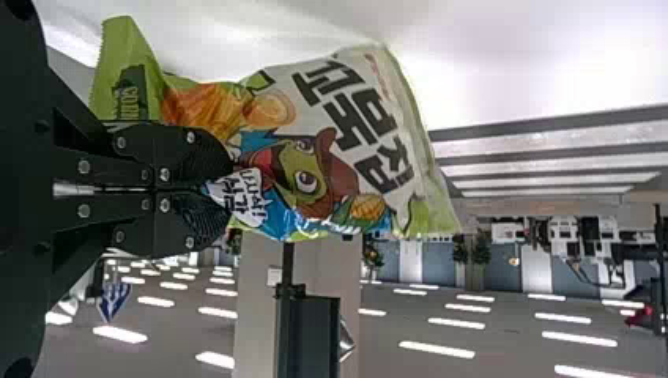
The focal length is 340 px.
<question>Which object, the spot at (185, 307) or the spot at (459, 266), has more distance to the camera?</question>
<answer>The spot at (459, 266)</answer>
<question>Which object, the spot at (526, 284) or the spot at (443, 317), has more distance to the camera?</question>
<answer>The spot at (526, 284)</answer>
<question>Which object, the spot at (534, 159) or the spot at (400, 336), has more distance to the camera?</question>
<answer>The spot at (400, 336)</answer>
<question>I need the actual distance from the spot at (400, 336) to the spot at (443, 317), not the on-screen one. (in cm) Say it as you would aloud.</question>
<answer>Two hundred fifty-nine centimetres</answer>
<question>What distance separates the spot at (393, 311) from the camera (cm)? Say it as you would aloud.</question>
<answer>Eight hundred ninety-four centimetres</answer>
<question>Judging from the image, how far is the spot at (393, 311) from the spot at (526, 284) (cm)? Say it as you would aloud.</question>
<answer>Six hundred thirteen centimetres</answer>
